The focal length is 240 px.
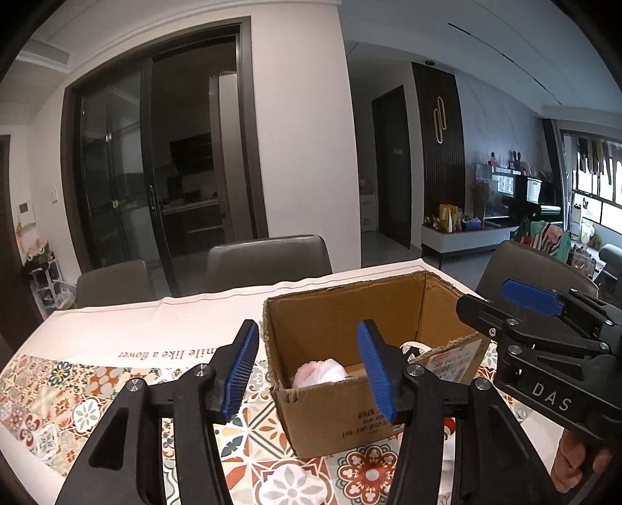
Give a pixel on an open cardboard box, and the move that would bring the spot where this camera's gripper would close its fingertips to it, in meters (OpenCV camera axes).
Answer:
[334,412], offset (0.023, 0.089, 0.042)

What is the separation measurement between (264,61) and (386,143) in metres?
2.378

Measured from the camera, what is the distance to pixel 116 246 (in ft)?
4.466

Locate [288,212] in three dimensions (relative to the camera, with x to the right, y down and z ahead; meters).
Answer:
(-0.119, -0.312, 1.409)

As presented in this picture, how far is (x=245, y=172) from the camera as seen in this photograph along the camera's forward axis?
1.350 m

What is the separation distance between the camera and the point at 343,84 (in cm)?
116.4

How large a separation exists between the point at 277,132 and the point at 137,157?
97.1 cm

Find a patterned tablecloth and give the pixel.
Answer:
[78, 404]

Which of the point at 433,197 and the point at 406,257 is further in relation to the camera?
the point at 406,257

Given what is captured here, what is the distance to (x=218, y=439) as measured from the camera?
0.783ft

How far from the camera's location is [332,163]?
1.343 meters

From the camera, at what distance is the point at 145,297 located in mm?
630

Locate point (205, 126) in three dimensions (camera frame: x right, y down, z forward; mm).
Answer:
(-1471, -1988, 2795)

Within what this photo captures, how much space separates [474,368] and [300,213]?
4.295ft

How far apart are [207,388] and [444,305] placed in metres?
0.304

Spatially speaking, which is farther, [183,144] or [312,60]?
[183,144]

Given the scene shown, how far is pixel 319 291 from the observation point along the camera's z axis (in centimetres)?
29.5

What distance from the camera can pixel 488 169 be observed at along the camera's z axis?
2242 mm

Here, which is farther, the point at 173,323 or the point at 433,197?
the point at 433,197
